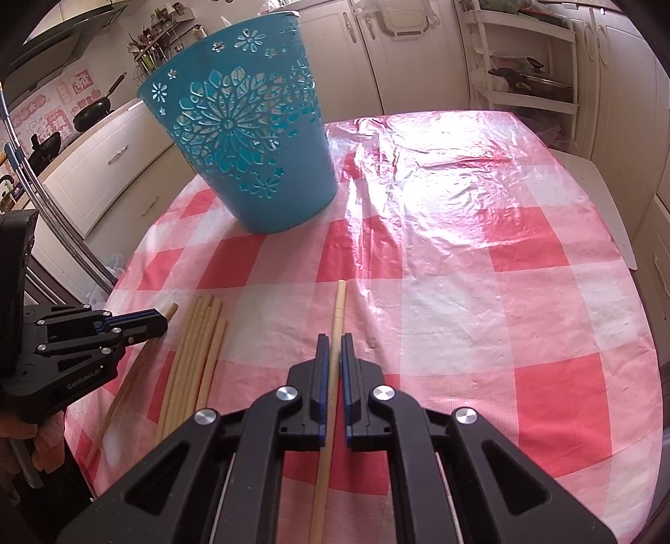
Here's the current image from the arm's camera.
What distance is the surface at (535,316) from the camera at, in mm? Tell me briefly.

The depth of the surface at (535,316) is 104 mm.

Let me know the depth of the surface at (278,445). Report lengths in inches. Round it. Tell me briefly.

Relative to the camera, the surface at (278,445) sits at a depth of 2 in.

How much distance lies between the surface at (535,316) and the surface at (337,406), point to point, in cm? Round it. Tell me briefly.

The surface at (337,406) lies at a distance from the surface at (535,316) of about 11 cm.

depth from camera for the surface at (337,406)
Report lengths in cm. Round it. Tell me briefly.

The distance between the lens and the surface at (337,406) is 11 cm.

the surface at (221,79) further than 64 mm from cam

yep

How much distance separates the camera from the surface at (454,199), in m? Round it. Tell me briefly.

The estimated depth of the surface at (454,199) from the camera is 0.18 m.

